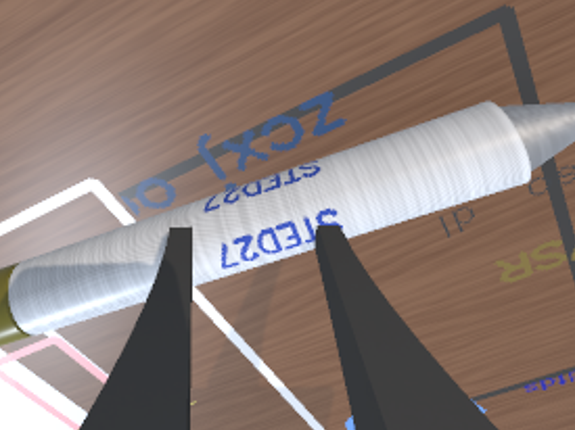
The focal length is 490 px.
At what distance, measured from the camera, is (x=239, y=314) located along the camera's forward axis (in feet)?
0.49

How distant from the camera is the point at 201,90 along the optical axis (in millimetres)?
97

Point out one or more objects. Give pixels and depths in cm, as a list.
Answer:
- marker (279, 216): 10.4 cm

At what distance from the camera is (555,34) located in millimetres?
102

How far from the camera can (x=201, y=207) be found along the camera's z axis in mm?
108

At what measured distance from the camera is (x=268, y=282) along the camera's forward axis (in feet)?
0.47

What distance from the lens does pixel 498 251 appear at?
0.15 metres
